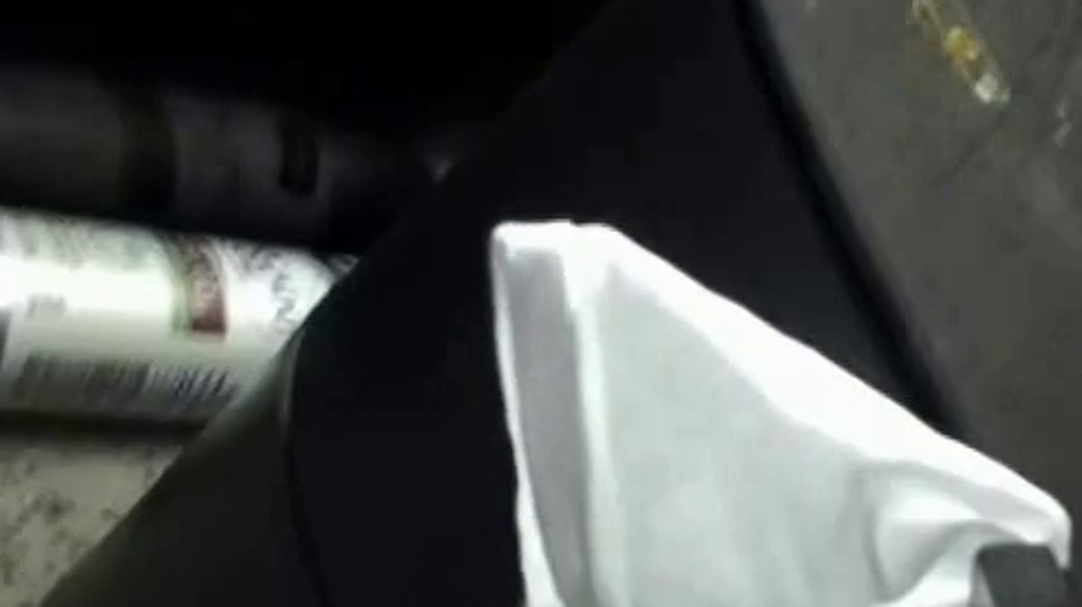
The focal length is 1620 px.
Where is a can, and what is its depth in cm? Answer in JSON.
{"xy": [71, 316], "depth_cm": 42.5}
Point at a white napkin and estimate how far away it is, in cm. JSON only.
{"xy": [758, 519], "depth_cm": 17.1}
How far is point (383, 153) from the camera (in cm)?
53.4
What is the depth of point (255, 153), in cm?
49.7
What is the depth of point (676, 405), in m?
0.173
